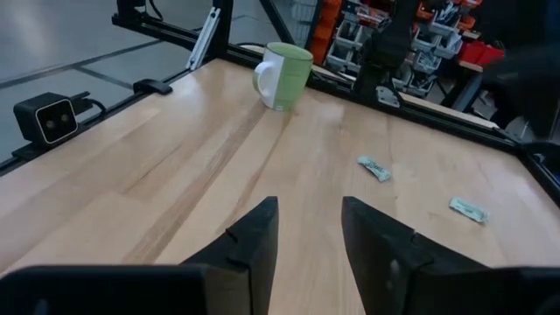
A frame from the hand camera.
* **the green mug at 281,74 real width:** 4 in
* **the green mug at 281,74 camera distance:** 19 in
